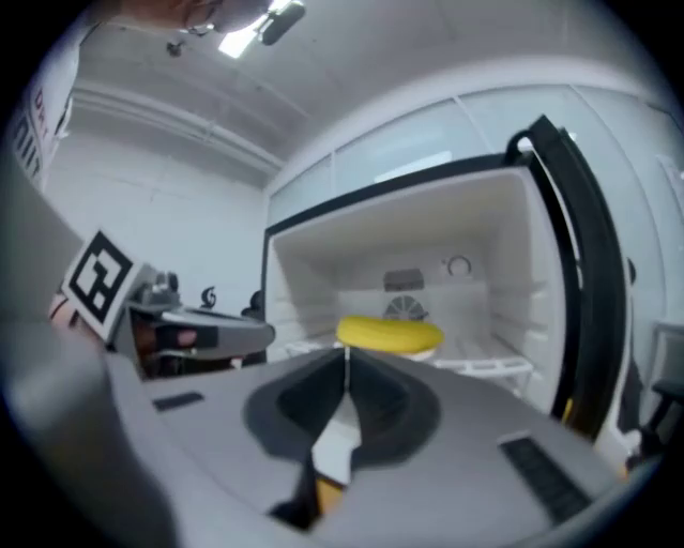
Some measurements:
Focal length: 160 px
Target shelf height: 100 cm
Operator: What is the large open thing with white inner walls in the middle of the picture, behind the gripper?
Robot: An open fridge
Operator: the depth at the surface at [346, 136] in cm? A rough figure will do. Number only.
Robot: 113
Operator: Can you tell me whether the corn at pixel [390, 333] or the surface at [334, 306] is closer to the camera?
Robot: corn at pixel [390, 333]
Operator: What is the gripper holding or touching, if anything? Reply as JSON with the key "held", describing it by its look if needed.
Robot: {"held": "long yellow object"}
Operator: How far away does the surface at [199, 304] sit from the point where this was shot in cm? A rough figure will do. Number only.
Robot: 130
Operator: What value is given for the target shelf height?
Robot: The target shelf height is 100 cm.
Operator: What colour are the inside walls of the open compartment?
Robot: White
